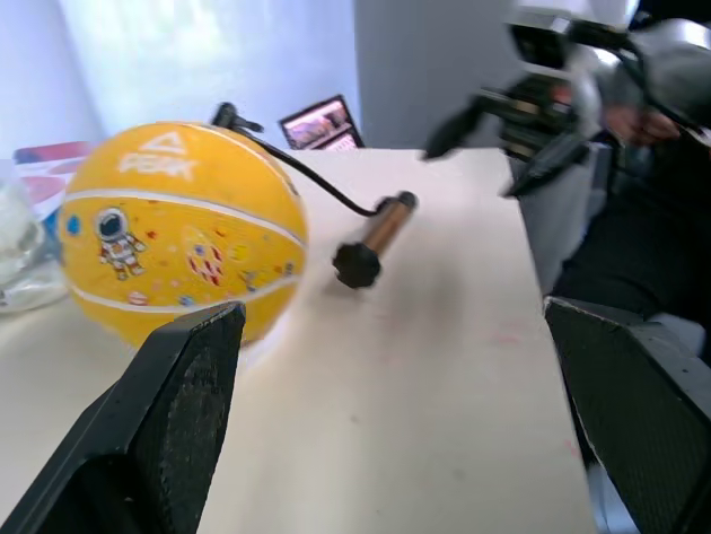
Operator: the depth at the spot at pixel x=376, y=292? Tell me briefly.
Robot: The camera is 0.384 m from the spot at pixel x=376, y=292.
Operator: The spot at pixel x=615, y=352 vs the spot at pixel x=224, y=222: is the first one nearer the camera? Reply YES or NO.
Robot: YES.
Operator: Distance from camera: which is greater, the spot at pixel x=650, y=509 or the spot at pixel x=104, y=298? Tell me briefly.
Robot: The spot at pixel x=104, y=298, by depth.
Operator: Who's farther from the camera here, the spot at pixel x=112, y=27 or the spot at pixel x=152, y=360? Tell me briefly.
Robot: The spot at pixel x=112, y=27 is further away.
